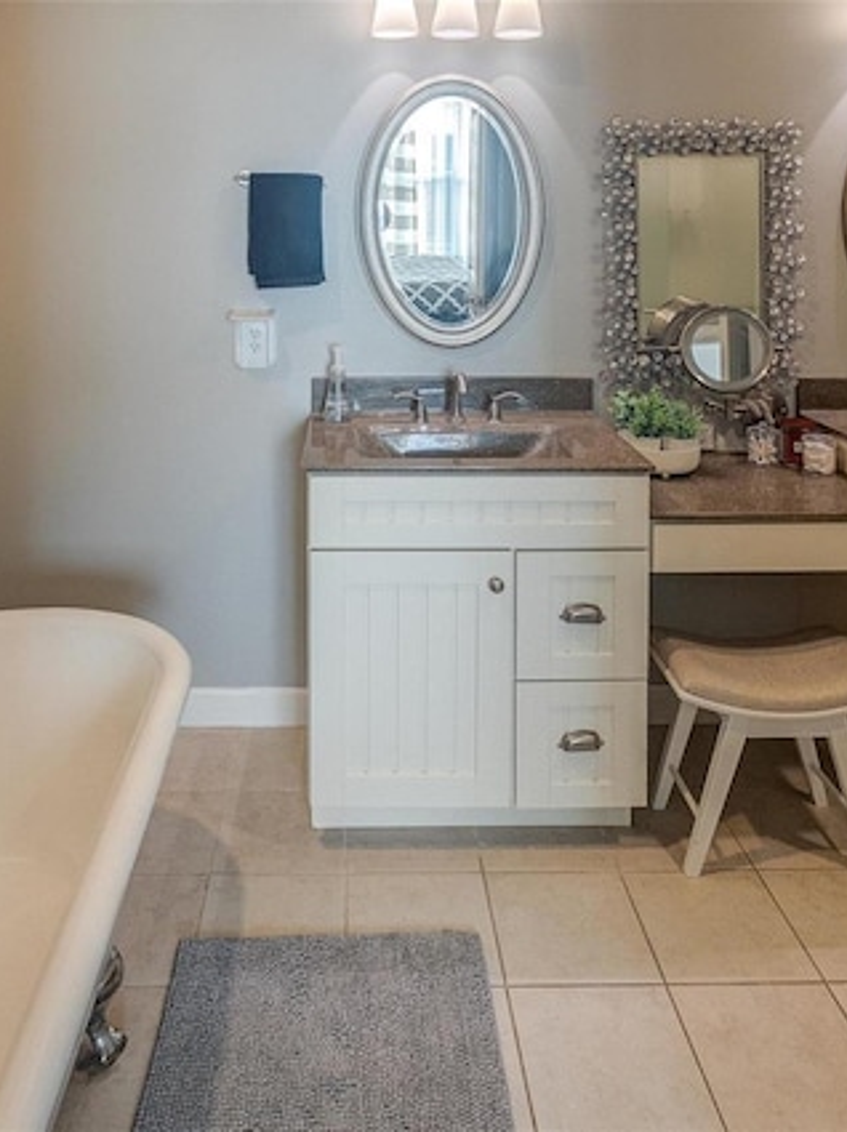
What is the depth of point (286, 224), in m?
3.367
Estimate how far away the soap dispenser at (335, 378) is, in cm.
347.3
